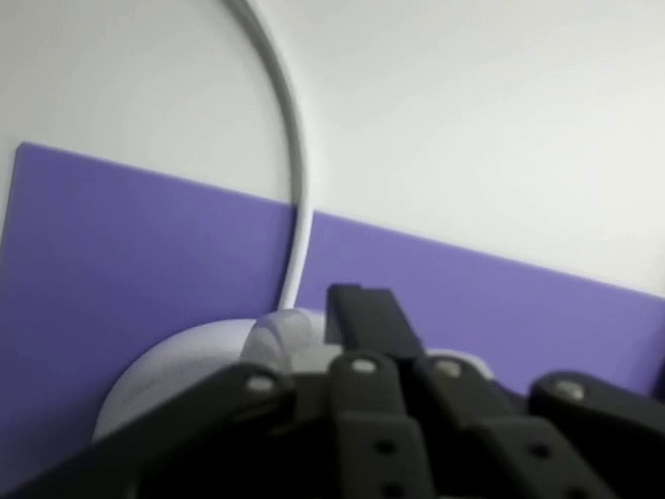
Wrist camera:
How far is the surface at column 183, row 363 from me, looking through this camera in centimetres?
about 30.5 cm
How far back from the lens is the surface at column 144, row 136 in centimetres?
about 29.2 cm
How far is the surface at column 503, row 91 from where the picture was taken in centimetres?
about 30.7 cm
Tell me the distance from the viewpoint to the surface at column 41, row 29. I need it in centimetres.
about 27.6 cm
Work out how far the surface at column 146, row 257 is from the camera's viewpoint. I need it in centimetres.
about 30.6 cm
